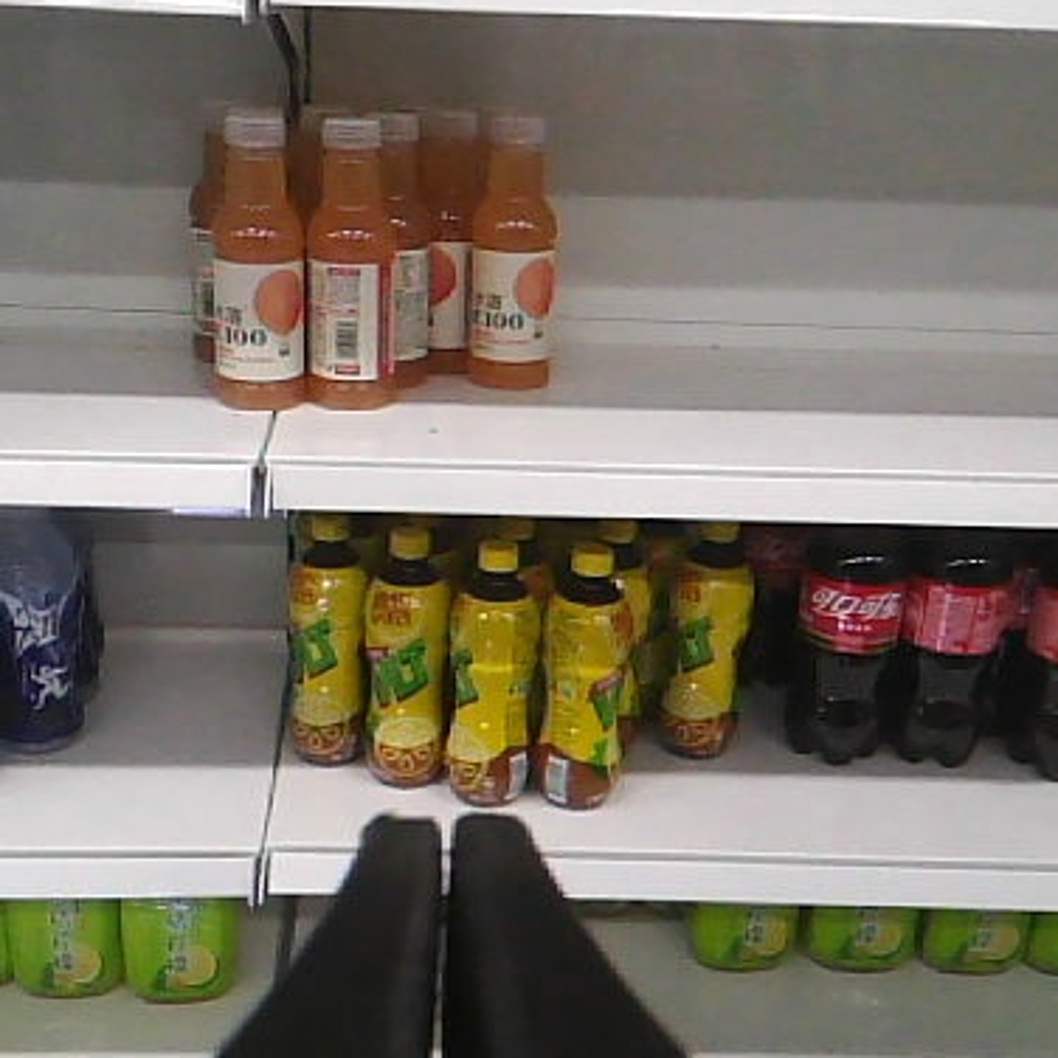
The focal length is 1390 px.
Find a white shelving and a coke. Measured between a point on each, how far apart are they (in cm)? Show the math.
White shelving: at (153, 803), depth ≈ 106.3 cm
Coke: at (853, 586), depth ≈ 108.2 cm
Gap in the image plane ≈ 56.3 cm
Depth gap = 108.2 - 106.3 = 1.9 cm
Straight-line distance = sqrt(gap in the image plane^2 + depth gap^2) = sqrt(56.3^2 + 1.9^2) = 56.3 cm
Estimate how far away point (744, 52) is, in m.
1.134
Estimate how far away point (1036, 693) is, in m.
1.119
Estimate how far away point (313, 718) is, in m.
1.101
